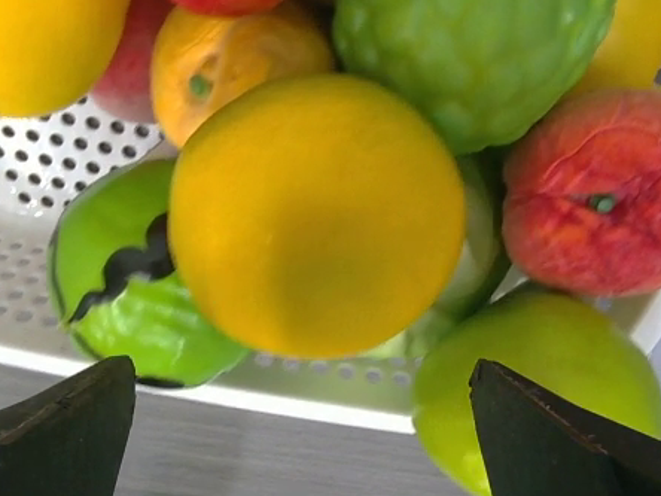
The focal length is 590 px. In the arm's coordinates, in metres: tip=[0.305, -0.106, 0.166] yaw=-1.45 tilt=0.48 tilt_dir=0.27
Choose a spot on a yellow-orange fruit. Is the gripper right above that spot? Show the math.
Yellow-orange fruit: pixel (317, 212)
Where the gripper would land: (302, 357)
Error right in the image ≈ 0.004 m
Error up in the image ≈ 0.040 m
Image right, in the arm's axes = (cos(yaw), sin(yaw)) = (cos(-1.45), sin(-1.45)) = (0.121, -0.993)
Image up, in the arm's axes = (-sin(yaw), cos(yaw)) = (0.993, 0.121)
Move = error right × image right + error up × image up = 0.004 × (0.121, -0.993) + 0.040 × (0.993, 0.121) = (0.040, 0.001) m
Target = tip + move = (0.305, -0.106) + (0.040, 0.001) = (0.345, -0.105) m
Distance to move = √(0.040² + 0.001²) = 0.040 m
Lined up (within 0.02 m)? 0.040 ≥ 0.02, so no
